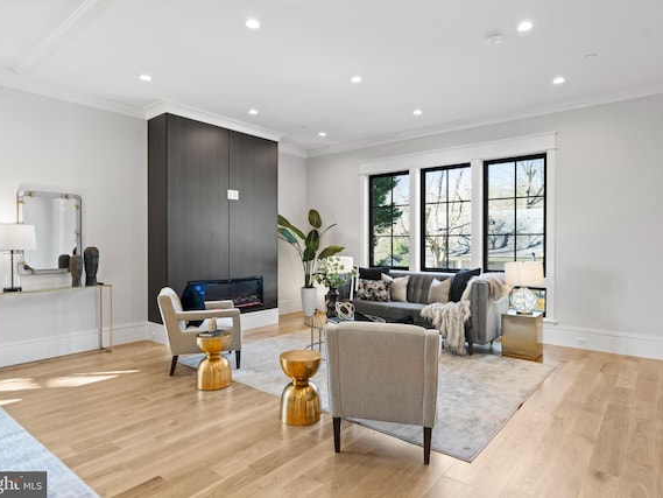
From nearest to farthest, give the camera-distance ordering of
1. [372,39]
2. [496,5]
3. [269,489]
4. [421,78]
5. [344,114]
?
[269,489] → [496,5] → [372,39] → [421,78] → [344,114]

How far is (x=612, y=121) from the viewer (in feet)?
15.4

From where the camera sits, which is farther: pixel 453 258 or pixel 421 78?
pixel 453 258

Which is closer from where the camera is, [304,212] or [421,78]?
[421,78]

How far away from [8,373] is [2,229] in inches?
56.5

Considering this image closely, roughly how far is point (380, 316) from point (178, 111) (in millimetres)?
3715

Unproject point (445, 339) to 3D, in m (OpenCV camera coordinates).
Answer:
(1.31, 1.04, 4.64)

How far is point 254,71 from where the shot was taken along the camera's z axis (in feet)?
13.7

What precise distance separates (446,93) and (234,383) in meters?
3.91

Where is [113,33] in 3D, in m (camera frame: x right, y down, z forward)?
(-1.81, -1.80, 3.44)

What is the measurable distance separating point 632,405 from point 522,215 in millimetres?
2877

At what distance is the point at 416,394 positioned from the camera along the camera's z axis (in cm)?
235

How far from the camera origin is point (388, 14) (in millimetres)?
3103

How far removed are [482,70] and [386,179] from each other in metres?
2.97

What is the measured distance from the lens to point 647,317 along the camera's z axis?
4.48 m

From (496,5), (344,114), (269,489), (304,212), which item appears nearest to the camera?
(269,489)

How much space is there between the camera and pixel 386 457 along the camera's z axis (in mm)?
2449

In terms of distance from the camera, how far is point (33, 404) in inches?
131

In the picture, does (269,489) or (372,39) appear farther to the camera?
(372,39)

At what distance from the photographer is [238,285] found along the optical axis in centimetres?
601

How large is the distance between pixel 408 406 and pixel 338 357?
0.49 metres

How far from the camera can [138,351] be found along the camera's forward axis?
486cm

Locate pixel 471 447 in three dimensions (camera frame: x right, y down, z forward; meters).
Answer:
(0.88, 1.24, 2.54)
